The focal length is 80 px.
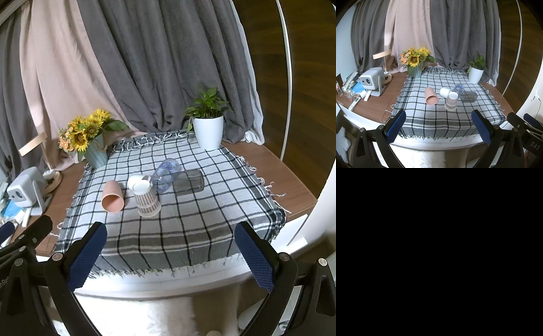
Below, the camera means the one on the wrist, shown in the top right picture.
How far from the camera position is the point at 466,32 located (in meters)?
0.545

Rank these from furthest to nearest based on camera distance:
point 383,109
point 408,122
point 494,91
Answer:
point 494,91
point 383,109
point 408,122

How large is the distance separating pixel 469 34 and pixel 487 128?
0.839 m

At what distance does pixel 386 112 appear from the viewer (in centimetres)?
37.4

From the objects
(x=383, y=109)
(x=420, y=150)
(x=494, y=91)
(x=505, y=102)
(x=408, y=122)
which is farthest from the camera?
(x=420, y=150)

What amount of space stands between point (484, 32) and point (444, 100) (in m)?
0.699

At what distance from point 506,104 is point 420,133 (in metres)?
0.692

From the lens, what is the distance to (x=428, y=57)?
2.227 ft

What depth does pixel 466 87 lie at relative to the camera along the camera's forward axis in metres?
0.637

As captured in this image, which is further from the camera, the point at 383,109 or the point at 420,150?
the point at 420,150

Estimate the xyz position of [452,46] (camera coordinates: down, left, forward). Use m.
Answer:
(-0.387, -0.133, 0.663)

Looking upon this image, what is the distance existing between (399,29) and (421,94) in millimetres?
624

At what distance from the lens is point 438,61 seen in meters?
0.828

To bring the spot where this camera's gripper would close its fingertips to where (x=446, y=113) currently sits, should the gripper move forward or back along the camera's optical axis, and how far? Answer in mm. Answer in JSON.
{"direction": "forward", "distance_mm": 286}

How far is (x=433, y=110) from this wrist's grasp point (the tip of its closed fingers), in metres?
0.314

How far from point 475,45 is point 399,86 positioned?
77.9 cm

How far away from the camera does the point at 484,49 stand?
1.979 feet

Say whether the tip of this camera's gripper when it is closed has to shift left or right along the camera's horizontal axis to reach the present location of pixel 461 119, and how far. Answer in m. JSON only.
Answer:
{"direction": "right", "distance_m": 0.122}

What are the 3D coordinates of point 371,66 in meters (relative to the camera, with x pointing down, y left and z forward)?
(-0.251, 0.776, 0.658)

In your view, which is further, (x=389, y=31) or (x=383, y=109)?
(x=389, y=31)

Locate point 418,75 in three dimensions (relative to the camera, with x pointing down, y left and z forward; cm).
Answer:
(-10.6, 18.3, 70.6)

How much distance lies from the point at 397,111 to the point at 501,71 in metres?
0.929

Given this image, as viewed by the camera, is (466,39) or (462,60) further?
(462,60)

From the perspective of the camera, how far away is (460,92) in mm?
495

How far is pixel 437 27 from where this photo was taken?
1.879 ft

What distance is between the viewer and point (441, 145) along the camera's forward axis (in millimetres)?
510

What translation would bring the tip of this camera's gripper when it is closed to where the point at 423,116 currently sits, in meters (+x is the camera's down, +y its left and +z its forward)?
(0.113, 0.077, 0.260)
